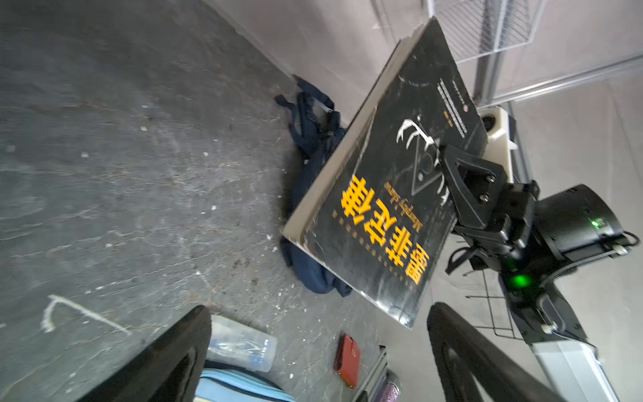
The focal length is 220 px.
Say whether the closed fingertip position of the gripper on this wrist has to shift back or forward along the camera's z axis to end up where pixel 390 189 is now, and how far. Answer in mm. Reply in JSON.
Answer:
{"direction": "forward", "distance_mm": 75}

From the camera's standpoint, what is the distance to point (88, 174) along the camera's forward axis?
0.666ft

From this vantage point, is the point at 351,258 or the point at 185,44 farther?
the point at 185,44

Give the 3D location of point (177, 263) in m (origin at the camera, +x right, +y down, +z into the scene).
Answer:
(-0.163, 0.076, 0.255)

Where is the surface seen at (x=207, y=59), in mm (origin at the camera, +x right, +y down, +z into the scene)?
(-167, -182, 329)

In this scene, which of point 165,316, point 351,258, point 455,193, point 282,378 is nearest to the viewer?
point 351,258

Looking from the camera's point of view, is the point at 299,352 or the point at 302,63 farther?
the point at 302,63

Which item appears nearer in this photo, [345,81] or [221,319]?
[221,319]

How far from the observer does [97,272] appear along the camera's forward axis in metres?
0.199

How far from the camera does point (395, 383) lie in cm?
72.5

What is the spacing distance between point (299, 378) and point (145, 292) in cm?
30.5

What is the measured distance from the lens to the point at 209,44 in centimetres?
33.8

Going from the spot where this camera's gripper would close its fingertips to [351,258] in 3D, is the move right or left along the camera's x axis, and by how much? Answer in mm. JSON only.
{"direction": "right", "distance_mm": 21}

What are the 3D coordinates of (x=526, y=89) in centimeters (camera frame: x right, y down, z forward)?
(60.6, -28.1, 66.1)

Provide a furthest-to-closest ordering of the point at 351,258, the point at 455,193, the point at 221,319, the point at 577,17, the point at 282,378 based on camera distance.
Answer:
the point at 577,17, the point at 282,378, the point at 221,319, the point at 455,193, the point at 351,258

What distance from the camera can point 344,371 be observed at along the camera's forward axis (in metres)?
0.504

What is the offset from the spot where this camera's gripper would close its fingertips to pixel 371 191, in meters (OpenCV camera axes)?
(0.036, -0.051, 0.064)

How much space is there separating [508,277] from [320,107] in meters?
0.513

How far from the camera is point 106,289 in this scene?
0.202 metres

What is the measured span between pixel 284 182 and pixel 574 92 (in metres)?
0.833

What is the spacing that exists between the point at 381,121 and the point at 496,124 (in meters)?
0.175

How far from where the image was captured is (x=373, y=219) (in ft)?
0.528

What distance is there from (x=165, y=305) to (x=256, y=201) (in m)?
0.174

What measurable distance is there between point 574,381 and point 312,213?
0.401 metres

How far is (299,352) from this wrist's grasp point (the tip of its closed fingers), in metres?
0.384

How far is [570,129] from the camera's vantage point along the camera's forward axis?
2.028 ft

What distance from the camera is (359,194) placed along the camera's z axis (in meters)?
0.152
